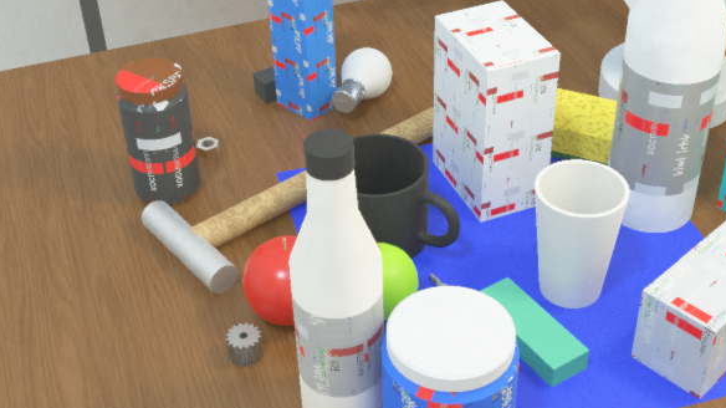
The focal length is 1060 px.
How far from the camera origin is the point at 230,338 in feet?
2.625

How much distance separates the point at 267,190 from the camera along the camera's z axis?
931mm

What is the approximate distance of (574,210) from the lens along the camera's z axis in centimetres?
84.8

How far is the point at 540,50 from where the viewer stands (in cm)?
85.1

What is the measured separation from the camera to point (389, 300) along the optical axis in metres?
0.806

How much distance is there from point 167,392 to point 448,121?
0.338 meters

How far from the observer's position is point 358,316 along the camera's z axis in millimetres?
685

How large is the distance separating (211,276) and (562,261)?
0.904 feet

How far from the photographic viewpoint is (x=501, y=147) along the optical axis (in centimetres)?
88.4

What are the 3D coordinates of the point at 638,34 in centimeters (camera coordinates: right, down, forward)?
(21.1, -13.0, 81.4)

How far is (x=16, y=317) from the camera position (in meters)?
0.853

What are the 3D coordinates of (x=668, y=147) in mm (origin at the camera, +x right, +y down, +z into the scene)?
(245, -45, 855)

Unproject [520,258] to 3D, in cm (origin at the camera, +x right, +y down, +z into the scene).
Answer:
(13.1, 4.5, 89.2)

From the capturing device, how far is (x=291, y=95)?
1.058m
